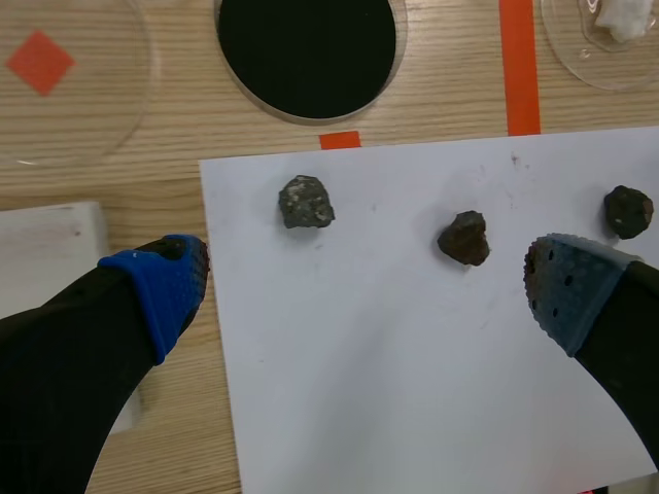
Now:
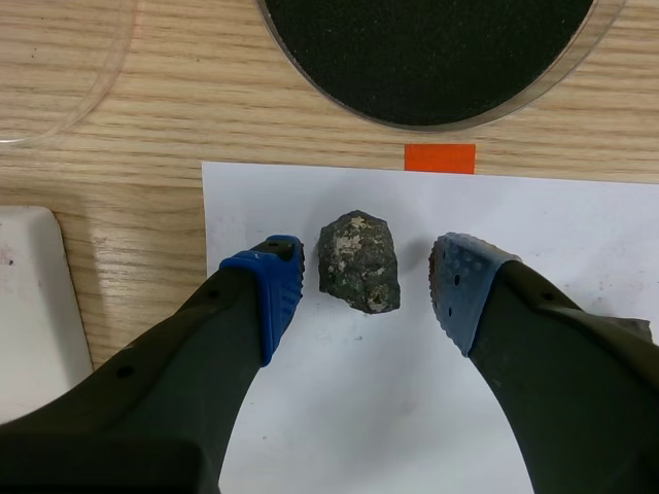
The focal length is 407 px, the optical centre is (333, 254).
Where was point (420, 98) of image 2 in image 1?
[321, 108]
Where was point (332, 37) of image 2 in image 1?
[267, 82]
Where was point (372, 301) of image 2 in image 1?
[317, 213]
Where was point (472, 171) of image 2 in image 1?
[359, 145]
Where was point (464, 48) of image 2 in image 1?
[338, 80]
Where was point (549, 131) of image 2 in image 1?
[395, 118]
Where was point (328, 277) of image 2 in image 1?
[289, 209]
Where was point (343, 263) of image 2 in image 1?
[297, 196]
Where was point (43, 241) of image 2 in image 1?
[97, 220]
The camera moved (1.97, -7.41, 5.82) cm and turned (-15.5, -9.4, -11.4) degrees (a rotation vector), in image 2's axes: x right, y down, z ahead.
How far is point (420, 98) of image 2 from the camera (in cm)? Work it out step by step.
In image 1: (321, 108)
Lens distortion: small
Corrected for the turn = (321, 108) rotated by (15.5, 9.4, 11.4) degrees = (438, -29)
Parallax in y = -29 − 98 = -127 px
Pixels from centre = -29 − 254 = -283 px
Depth = (focal length × move down − pixels from centre × move ahead) ÷ parallax = (407 × (-7.41) − (-283) × 5.82) ÷ (-127) = (-3015.87 − (-1647.06)) ÷ (-127) = -1368.81 ÷ (-127) = 10.8 cm
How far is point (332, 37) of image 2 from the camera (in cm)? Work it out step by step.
In image 1: (267, 82)
Lens distortion: small
Corrected for the turn = (267, 82) rotated by (15.5, 9.4, 11.4) degrees = (382, -71)
Parallax in y = -71 − 37 = -108 px
Pixels from centre = -71 − 254 = -325 px
Depth = (focal length × move down − pixels from centre × move ahead) ÷ parallax = (407 × (-7.41) − (-325) × 5.82) ÷ (-108) = (-3015.87 − (-1891.5)) ÷ (-108) = -1124.37 ÷ (-108) = 10.4 cm
